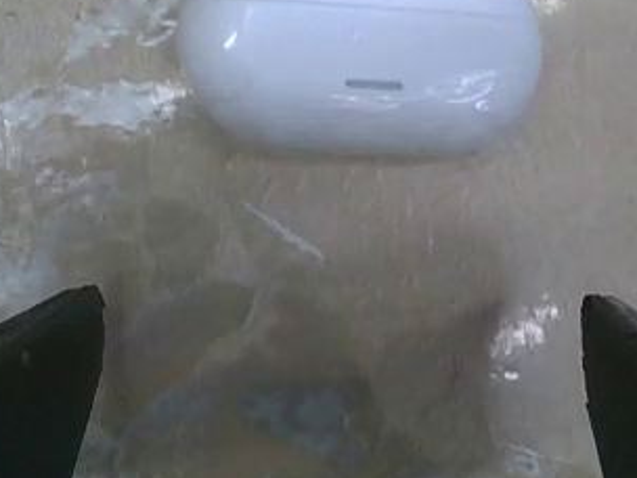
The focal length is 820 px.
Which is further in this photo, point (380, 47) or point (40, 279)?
point (40, 279)

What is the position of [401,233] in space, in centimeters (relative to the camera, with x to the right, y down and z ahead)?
(1.7, -0.1, 16.8)

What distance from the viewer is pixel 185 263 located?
16.3cm

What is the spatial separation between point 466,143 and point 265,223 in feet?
0.141

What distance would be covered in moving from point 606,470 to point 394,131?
6.6cm

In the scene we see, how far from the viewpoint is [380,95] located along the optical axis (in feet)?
0.457

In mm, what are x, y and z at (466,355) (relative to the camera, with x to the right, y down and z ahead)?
(31, 24, 172)

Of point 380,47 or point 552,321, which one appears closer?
point 380,47

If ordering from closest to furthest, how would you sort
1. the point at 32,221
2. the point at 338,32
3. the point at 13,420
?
the point at 13,420
the point at 338,32
the point at 32,221

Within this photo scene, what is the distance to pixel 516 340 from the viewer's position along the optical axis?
0.173 meters

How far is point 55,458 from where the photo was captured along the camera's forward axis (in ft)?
0.432

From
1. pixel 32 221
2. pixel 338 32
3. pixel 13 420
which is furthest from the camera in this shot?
pixel 32 221

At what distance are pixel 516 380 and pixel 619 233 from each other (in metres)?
0.039

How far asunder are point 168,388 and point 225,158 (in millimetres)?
47

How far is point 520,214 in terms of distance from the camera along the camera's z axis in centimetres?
17.0

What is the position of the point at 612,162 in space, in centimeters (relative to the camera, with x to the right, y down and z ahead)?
(6.4, -1.6, 17.1)

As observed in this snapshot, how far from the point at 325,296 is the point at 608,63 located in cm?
7.8

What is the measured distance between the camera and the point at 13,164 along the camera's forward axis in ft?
0.517

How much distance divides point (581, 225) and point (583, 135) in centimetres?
1.9

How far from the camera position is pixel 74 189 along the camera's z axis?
0.523ft

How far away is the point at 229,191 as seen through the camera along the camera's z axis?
0.163 meters

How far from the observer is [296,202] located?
16.4 centimetres

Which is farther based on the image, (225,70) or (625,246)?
(625,246)
